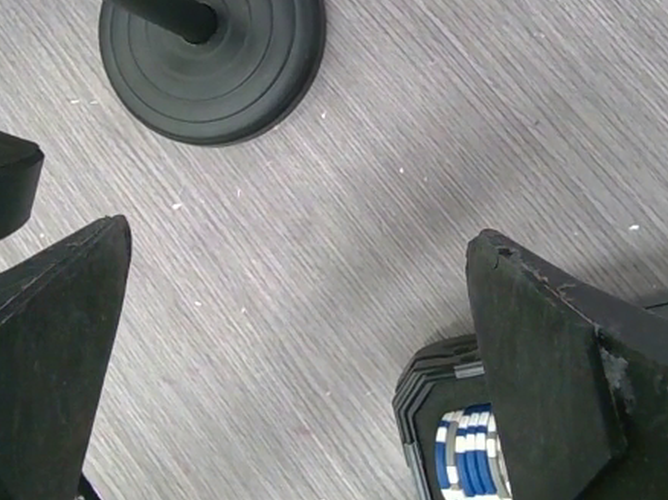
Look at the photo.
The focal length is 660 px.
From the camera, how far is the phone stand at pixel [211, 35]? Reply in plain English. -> Maybe 30.9 centimeters.
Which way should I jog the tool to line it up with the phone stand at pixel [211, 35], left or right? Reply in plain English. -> Left, as far as I can tell.
